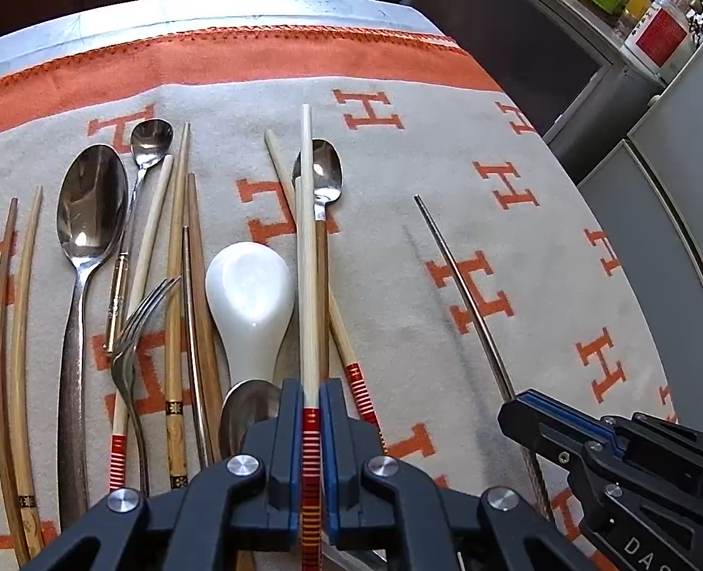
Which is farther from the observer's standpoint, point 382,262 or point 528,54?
point 528,54

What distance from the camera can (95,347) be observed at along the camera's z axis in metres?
0.14

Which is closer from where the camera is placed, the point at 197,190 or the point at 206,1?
the point at 197,190

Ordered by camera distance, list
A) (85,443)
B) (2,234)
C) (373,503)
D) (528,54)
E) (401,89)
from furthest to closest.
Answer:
(528,54) > (401,89) > (2,234) > (85,443) > (373,503)

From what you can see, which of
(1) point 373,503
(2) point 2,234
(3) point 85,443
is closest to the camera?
(1) point 373,503

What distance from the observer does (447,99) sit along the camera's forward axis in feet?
1.00

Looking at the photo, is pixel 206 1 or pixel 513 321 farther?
pixel 206 1

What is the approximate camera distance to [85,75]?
8.18 inches

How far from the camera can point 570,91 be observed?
0.53 meters

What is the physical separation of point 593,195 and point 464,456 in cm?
60.6

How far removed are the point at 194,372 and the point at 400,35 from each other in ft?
1.28

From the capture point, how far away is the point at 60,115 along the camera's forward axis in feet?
0.61

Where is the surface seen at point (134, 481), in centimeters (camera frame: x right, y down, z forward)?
(-8.5, 8.0, 12.2)

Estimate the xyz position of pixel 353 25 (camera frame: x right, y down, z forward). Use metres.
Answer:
(0.011, -0.273, 0.339)

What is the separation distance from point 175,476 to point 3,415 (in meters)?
0.09

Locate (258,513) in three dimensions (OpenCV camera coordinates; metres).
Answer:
(-0.018, 0.047, 0.067)

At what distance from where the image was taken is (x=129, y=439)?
12.8cm

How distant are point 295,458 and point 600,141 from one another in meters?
0.70

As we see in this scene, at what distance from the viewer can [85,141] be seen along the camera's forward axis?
18.3 centimetres

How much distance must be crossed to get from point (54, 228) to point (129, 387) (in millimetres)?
99

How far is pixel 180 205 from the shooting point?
17.8 cm

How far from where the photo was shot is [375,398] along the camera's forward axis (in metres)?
0.17

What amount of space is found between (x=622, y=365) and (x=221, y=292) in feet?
0.91
